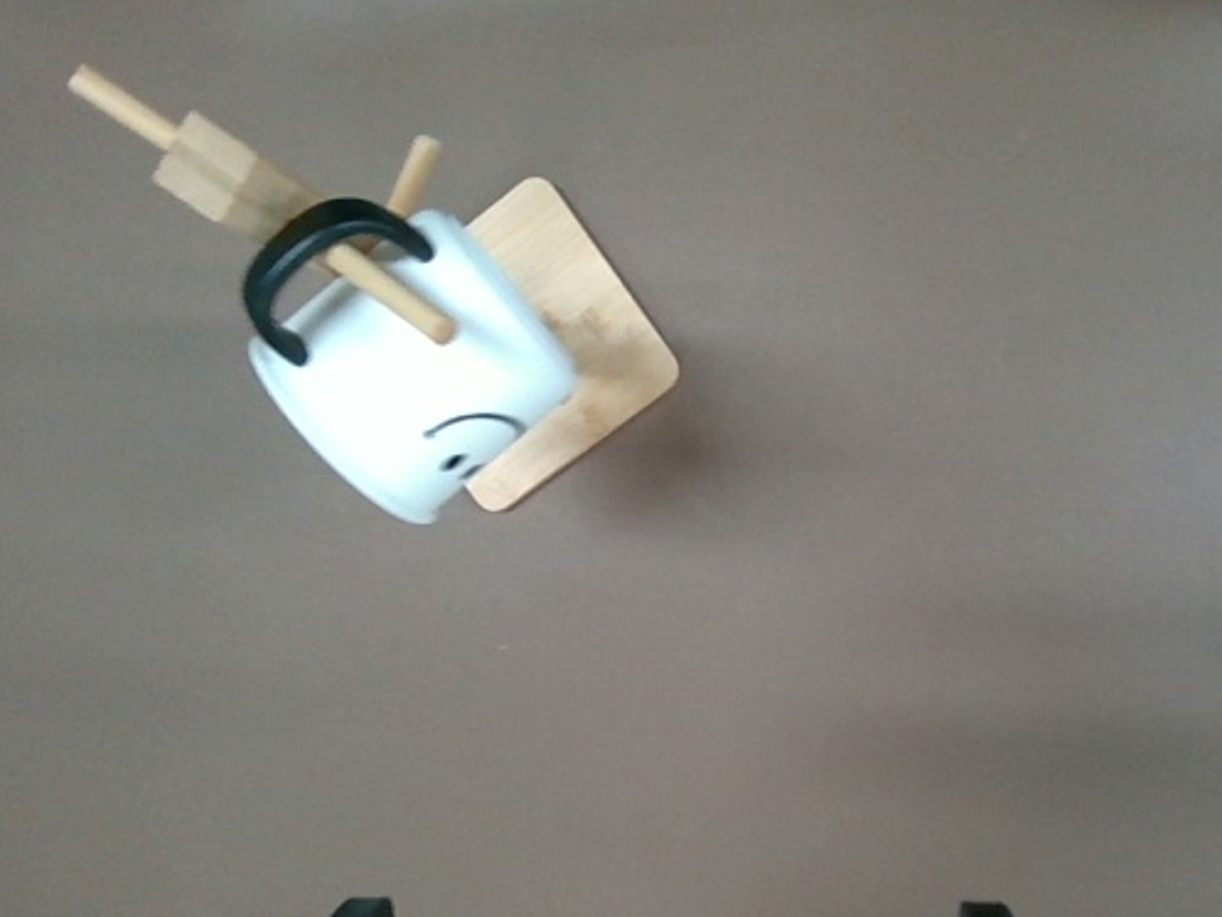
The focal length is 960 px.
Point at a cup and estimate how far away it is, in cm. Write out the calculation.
Pixel: (404, 411)
Opposite edges: (300, 428), (486, 257)
Span in pixels = sqrt((486 - 300)^2 + (428 - 257)^2) = 253 px
Real span ≈ 8.9 cm
Depth = focal length * real span / span in pixels = 960 * 8.9 / 253 = 33.8 cm
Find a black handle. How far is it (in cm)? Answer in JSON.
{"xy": [340, 220], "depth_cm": 30.4}
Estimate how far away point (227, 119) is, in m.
0.630
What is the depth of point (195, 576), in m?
0.657
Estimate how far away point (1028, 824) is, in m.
0.635
